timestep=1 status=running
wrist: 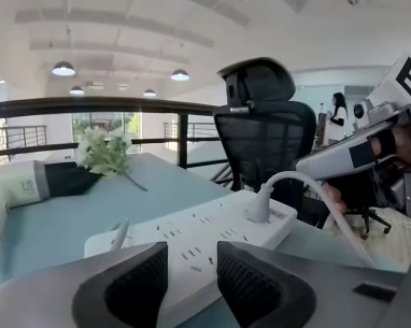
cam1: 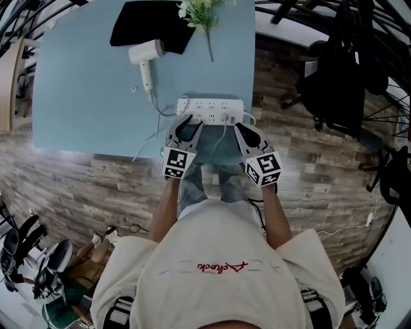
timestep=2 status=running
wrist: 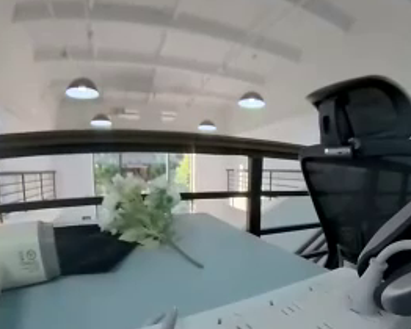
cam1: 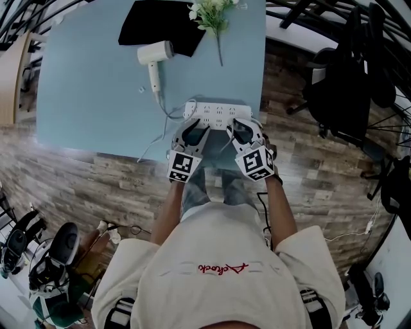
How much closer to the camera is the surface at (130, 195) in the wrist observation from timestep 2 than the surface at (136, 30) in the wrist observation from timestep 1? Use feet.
10.1 feet
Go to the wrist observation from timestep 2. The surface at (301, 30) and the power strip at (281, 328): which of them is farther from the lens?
The surface at (301, 30)
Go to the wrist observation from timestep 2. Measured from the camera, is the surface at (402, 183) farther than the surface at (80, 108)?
No
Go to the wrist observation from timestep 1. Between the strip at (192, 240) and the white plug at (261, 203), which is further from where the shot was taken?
The white plug
